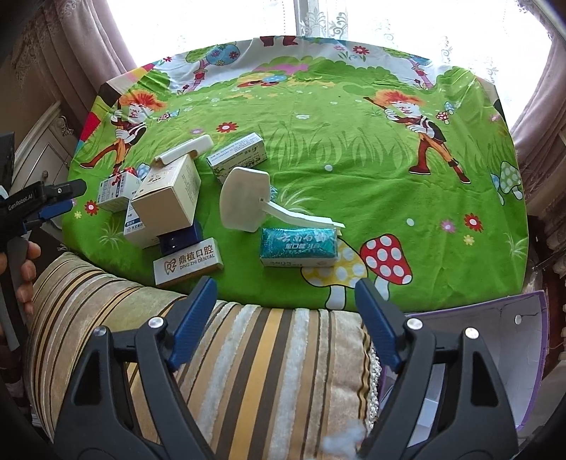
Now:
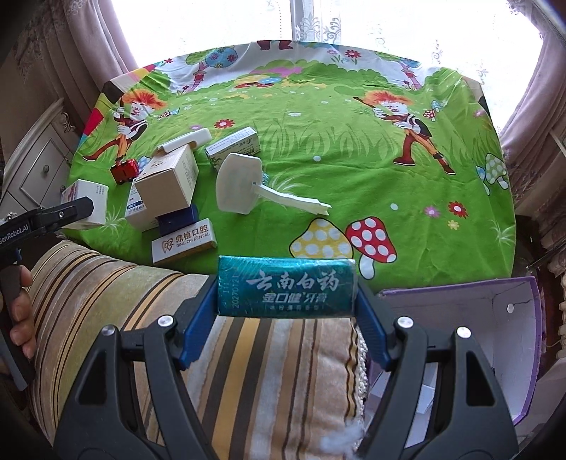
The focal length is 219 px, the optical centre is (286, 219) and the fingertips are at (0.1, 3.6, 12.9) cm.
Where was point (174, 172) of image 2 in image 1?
[173, 190]
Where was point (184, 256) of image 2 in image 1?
[188, 278]
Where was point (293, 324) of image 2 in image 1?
[306, 356]
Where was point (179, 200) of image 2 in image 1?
[180, 218]
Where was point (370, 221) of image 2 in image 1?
[386, 239]
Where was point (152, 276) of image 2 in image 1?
[156, 301]
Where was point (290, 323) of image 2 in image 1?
[302, 355]
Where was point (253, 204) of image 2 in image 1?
[260, 221]
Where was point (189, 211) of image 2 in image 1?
[191, 230]
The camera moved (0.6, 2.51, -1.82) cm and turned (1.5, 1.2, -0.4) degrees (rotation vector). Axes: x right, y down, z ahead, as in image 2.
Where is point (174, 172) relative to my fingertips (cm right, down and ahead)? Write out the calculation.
In image 1: (173, 190)
Lens distortion: too large to triangulate
Estimated depth ≈ 19.6 cm
Right of the camera ≈ -11.3 cm
Down from the camera ≈ -4.8 cm
Offset = (right, down, depth) - fingertips = (-11.3, -4.8, 19.6) - (0.1, 3.6, 12.9) = (-11.4, -8.4, 6.7) cm
Would closing now pinch that exact spot? no
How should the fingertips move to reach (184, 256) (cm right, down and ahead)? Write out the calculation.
In image 1: (188, 278)
Lens distortion: too large to triangulate
Estimated depth ≈ 22.1 cm
Right of the camera ≈ -11.3 cm
Down from the camera ≈ 4.0 cm
Offset = (right, down, depth) - fingertips = (-11.3, 4.0, 22.1) - (0.1, 3.6, 12.9) = (-11.4, 0.4, 9.2) cm
Would closing now pinch that exact spot? no
